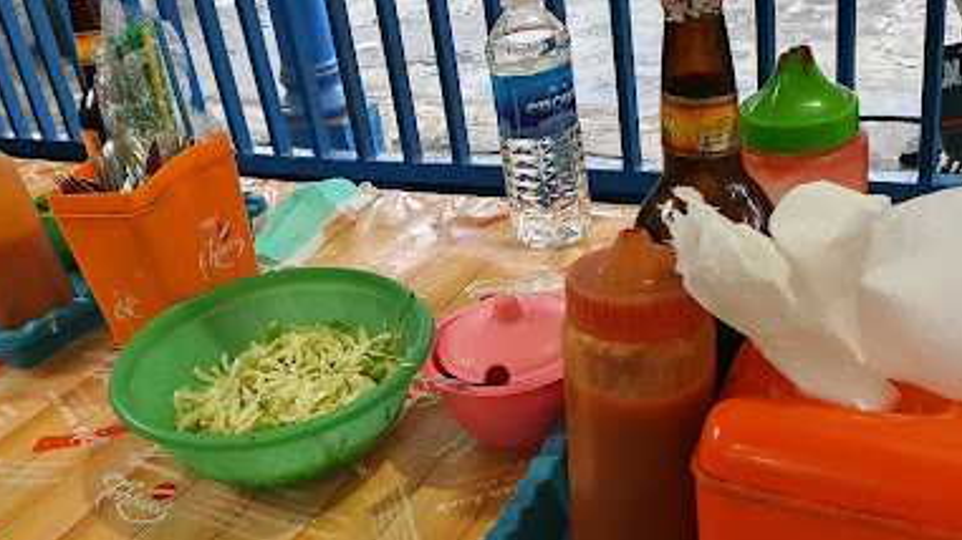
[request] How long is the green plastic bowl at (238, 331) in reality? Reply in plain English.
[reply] At its longest, the green plastic bowl at (238, 331) measures roughly 22.4 cm.
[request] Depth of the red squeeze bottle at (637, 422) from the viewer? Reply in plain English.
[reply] Looking through the camera, the red squeeze bottle at (637, 422) is about 82.6 cm away.
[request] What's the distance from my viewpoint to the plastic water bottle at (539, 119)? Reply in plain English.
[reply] From the look of it, the plastic water bottle at (539, 119) is 121.3 cm from the camera.
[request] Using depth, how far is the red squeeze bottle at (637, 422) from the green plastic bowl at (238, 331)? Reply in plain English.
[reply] The real-world distance between the red squeeze bottle at (637, 422) and the green plastic bowl at (238, 331) is approximately 39.4 cm.
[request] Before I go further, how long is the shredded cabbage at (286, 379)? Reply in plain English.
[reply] At its longest, the shredded cabbage at (286, 379) measures roughly 15.4 cm.
